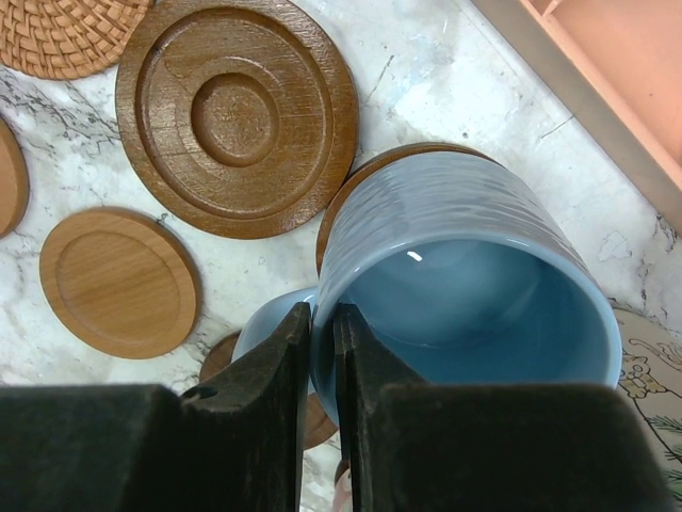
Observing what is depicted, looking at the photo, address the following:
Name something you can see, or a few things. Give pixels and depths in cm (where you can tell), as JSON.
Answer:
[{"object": "cup", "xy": [470, 244]}, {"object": "ringed coaster", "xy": [237, 112], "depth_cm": 18.8}]

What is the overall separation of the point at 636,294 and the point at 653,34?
0.410 feet

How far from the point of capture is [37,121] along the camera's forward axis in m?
0.20

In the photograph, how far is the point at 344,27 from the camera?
0.582 ft

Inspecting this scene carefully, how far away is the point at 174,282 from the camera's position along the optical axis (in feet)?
0.73

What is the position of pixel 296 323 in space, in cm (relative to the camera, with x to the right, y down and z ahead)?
(-1.3, 1.8, 11.8)

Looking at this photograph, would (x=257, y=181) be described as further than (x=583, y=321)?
Yes

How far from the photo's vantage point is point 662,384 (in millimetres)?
155

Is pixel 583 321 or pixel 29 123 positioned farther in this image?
pixel 29 123

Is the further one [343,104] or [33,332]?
[33,332]

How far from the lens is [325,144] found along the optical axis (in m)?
0.19

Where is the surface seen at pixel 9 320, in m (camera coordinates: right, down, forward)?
(-0.201, 0.038, 0.250)

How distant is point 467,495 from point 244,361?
69 mm

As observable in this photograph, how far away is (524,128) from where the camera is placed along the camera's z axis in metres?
0.19

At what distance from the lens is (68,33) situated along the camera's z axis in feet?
0.59

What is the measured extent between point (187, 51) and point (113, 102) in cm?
4.8

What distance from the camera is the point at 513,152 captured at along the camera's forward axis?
192mm
